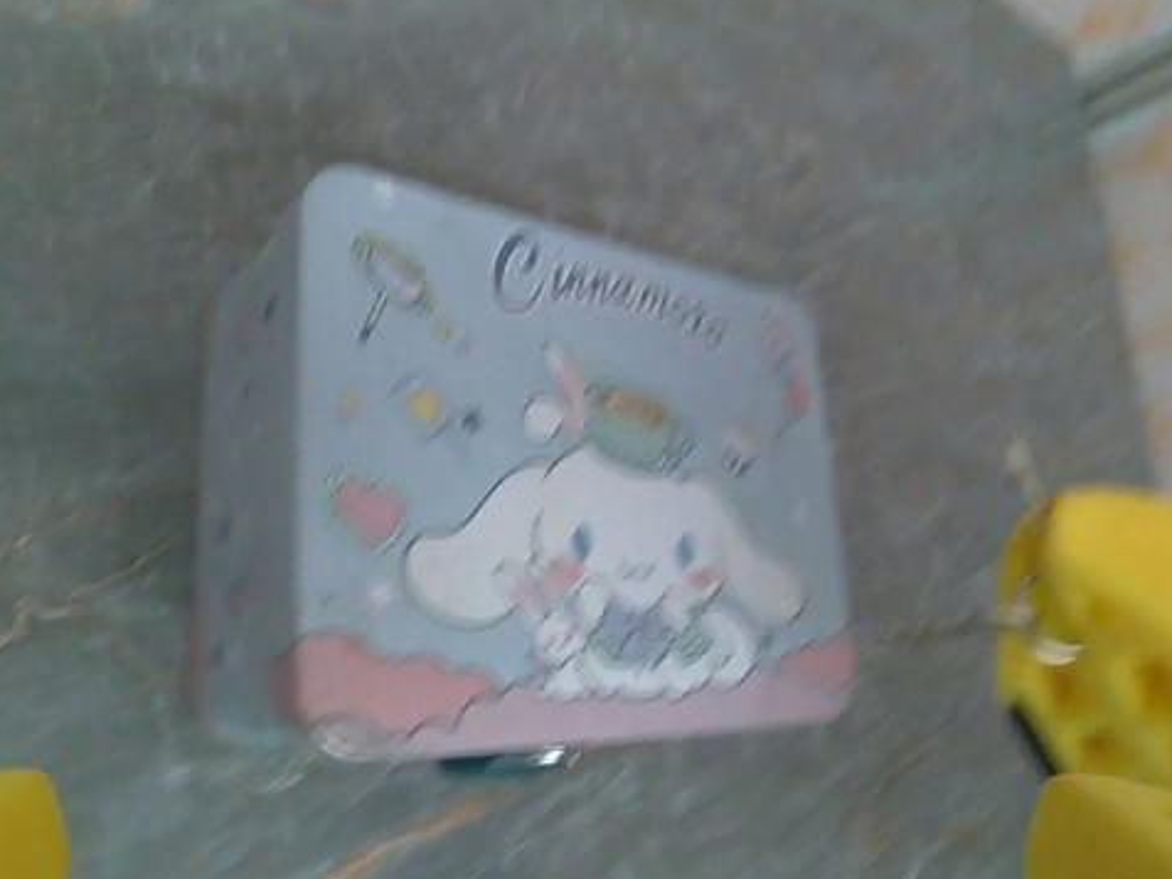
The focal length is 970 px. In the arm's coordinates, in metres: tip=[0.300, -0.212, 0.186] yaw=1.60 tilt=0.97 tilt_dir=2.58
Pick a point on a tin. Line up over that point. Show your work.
Tin: pixel (520, 483)
Going straight down, the gripper lands at: (84, 791)
Gap right in the picture ≈ 0.069 m
Gap up in the picture ≈ 0.068 m
Picture right, in the arm's axes = (cos(yaw), sin(yaw)) = (cos(1.60), sin(1.60)) = (-0.029, 1.000)
Picture up, in the arm's axes = (-sin(yaw), cos(yaw)) = (-1.000, -0.029)
Move = gap right × picture right + gap up × picture up = 0.069 × (-0.029, 1.000) + 0.068 × (-1.000, -0.029) = (-0.070, 0.067) m
Target = tip + move = (0.300, -0.212) + (-0.070, 0.067) = (0.230, -0.145) m
Distance to move = √((-0.070)² + 0.067²) = 0.097 m
Already lined up (within 0.02 m)? 0.097 ≥ 0.02, so no
